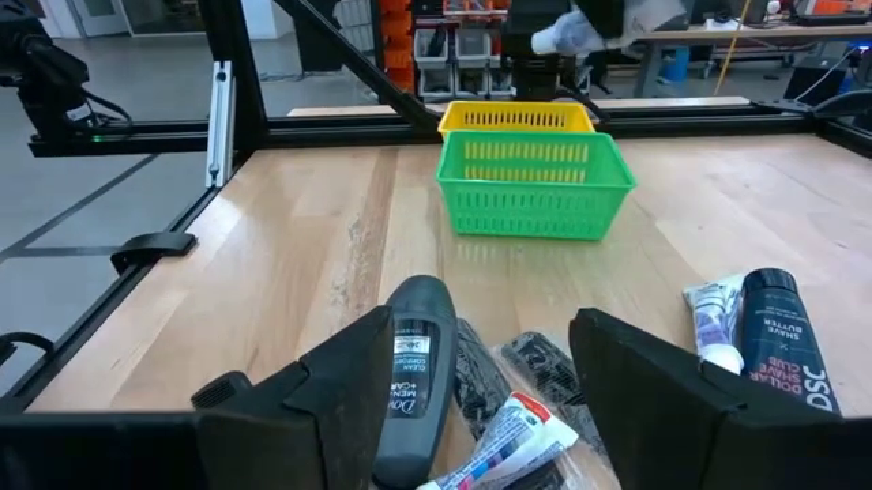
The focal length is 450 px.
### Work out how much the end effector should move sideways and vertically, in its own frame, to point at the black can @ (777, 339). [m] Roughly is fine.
Right: 0.18 meters and down: 0.08 meters.

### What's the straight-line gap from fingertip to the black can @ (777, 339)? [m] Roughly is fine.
0.22 meters.

